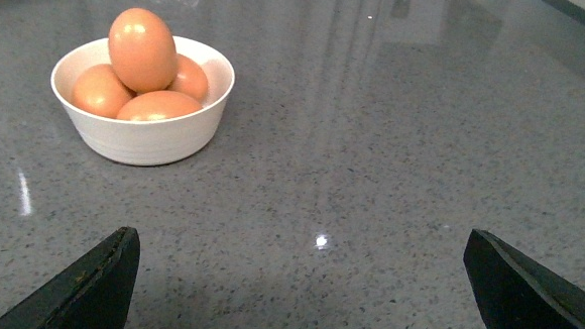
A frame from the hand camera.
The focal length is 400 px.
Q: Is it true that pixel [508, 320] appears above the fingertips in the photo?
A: No.
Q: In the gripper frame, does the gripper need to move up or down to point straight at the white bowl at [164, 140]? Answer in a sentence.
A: You'd move down.
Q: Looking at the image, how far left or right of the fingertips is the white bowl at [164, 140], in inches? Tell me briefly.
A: Estimate: 2.7 inches to the left.
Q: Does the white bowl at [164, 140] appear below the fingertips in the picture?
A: No.
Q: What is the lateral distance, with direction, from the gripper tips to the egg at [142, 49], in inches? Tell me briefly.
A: About 3.3 inches to the left.
